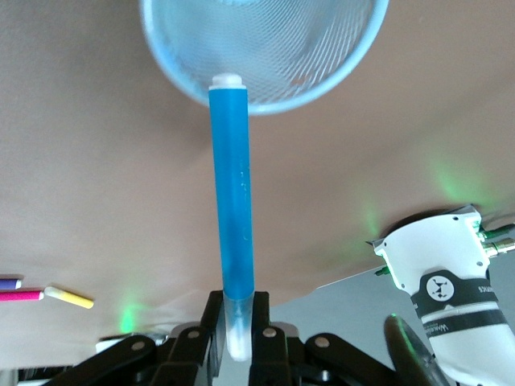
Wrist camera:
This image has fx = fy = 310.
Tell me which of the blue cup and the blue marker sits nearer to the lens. In the comparison between the blue cup and the blue marker, the closer to the camera is the blue marker.
